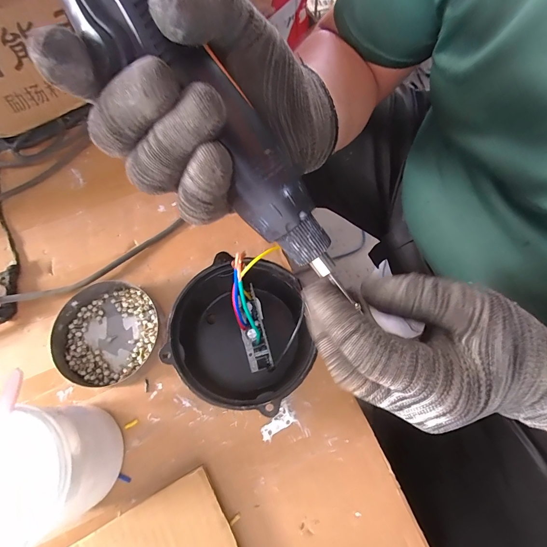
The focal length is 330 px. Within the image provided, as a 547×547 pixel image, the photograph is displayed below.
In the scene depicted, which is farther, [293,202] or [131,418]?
[131,418]

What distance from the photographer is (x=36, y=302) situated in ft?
1.189

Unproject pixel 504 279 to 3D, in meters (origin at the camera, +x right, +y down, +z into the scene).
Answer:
(0.205, 0.005, 0.290)

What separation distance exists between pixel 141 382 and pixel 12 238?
24.2 cm

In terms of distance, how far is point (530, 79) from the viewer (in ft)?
0.675

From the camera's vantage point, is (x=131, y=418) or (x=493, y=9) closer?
(x=493, y=9)

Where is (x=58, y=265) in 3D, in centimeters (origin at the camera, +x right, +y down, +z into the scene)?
(-25.1, -1.0, 38.1)

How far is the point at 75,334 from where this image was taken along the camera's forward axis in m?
0.349

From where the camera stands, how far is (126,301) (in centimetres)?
35.8

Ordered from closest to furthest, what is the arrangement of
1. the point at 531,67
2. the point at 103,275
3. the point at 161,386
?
the point at 531,67 → the point at 161,386 → the point at 103,275

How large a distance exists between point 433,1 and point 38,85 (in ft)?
1.458

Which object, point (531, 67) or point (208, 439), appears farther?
point (208, 439)

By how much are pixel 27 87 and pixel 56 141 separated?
6.4cm

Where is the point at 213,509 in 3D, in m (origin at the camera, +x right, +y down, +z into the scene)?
(-0.054, 0.212, 0.295)

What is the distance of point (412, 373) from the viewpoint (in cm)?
16.0

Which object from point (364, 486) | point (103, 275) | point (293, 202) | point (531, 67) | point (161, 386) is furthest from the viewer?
point (103, 275)

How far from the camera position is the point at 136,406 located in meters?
0.332

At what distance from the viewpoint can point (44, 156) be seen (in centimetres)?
43.0

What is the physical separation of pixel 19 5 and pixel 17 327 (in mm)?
339

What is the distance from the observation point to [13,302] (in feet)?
1.173

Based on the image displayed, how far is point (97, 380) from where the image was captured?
0.332 meters

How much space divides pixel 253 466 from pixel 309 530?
72 millimetres

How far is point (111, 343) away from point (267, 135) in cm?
27.8
